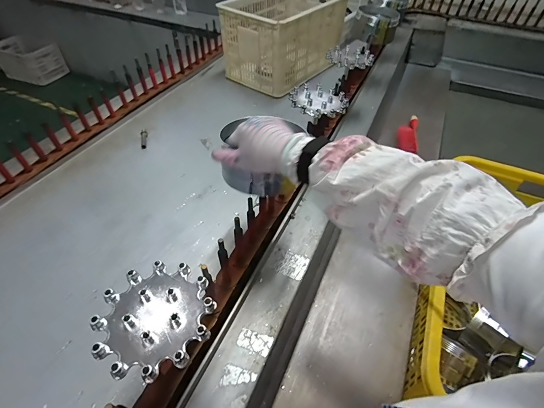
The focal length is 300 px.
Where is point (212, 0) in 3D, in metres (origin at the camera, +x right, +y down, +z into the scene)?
(-0.427, -1.464, 2.155)

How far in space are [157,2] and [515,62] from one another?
2.383 m

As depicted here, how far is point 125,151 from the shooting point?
0.885 m

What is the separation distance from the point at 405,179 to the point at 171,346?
33.2cm

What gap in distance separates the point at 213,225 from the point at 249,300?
0.213m

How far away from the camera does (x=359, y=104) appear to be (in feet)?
3.590

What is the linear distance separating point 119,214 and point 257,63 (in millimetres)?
732

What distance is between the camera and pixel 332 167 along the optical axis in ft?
1.259

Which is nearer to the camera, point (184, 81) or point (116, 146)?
point (116, 146)

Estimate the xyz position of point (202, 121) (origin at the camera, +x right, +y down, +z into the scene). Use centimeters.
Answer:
(-24.3, -28.8, 104.8)

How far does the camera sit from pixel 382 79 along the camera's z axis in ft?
3.849

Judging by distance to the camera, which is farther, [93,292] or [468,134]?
[468,134]

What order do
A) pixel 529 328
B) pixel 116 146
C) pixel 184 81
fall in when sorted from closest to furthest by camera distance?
pixel 529 328
pixel 116 146
pixel 184 81

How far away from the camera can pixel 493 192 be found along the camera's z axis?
30.2 centimetres

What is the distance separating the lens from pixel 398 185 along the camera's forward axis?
1.086 ft

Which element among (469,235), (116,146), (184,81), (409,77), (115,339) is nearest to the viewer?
(469,235)

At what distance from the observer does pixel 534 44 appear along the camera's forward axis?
1.280 meters

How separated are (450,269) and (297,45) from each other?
1.017 meters

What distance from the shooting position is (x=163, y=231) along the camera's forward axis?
0.700 meters

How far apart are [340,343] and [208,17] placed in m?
2.435

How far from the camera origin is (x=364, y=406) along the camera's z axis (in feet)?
2.079

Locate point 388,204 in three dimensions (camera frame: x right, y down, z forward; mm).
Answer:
(131, 1, 336)

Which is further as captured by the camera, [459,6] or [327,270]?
[459,6]
